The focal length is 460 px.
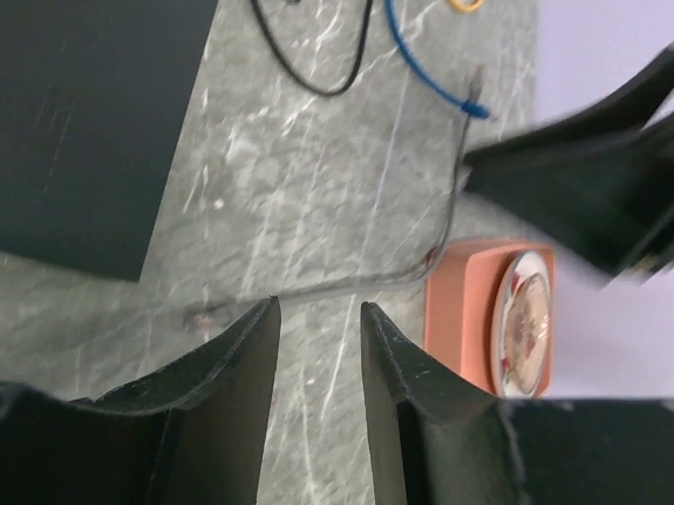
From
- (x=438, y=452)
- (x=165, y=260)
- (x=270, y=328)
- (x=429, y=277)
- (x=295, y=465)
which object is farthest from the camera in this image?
(x=429, y=277)

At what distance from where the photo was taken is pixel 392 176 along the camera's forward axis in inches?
15.39

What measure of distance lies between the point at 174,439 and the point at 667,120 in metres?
0.216

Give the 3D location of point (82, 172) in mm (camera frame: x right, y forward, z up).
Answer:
(-97, 174, 30)

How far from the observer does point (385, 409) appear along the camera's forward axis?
0.081 meters

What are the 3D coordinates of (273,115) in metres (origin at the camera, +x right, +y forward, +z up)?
(-0.039, 0.283, 0.084)

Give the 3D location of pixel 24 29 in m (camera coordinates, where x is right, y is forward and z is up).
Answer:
(-0.108, 0.157, 0.077)

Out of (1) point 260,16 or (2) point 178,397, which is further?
(1) point 260,16

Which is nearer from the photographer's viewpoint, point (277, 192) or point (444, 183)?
point (277, 192)

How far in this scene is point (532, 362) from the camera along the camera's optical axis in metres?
0.604

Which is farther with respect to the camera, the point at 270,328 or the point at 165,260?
the point at 165,260

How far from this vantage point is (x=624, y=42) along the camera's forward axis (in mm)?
655

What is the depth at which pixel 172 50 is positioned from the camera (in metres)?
0.201

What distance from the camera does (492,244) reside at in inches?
20.46

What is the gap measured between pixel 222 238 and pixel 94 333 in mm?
82

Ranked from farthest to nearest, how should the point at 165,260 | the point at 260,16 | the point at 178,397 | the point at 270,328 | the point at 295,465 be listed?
the point at 295,465, the point at 260,16, the point at 165,260, the point at 270,328, the point at 178,397

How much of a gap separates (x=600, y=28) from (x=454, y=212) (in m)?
0.432

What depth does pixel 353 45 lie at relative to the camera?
0.342 m

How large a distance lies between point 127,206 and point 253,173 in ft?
0.317

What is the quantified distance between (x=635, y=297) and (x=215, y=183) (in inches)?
25.84

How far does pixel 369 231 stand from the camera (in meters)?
0.367

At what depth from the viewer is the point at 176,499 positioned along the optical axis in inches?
2.51

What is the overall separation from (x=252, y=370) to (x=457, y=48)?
47.1cm
